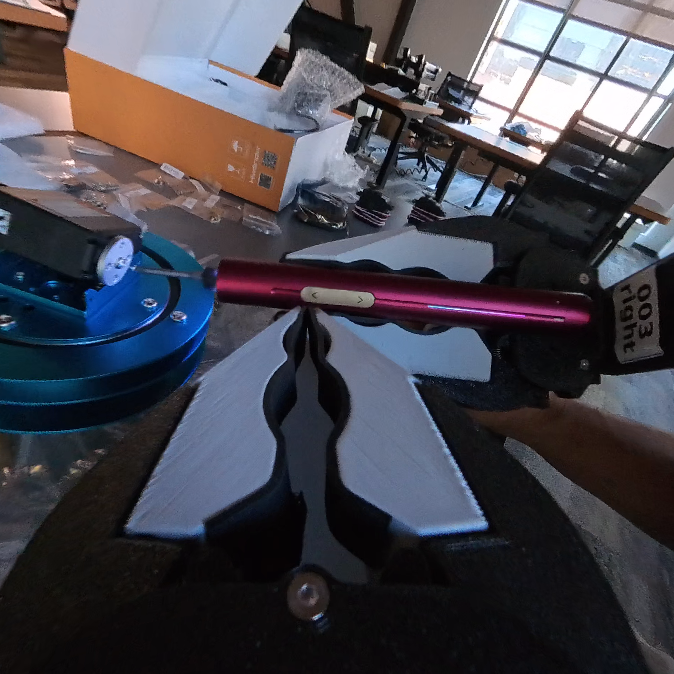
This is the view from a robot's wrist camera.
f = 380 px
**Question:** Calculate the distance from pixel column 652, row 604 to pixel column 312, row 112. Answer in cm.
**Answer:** Approximately 153.6 centimetres.

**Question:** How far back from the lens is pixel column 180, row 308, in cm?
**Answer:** Looks like 16.5 centimetres.

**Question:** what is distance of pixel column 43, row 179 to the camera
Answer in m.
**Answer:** Close to 0.352 metres.

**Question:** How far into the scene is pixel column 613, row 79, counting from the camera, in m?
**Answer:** 4.999 metres from the camera.

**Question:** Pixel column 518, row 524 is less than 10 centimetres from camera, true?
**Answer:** yes

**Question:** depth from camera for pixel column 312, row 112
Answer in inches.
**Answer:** Around 23.9 inches.

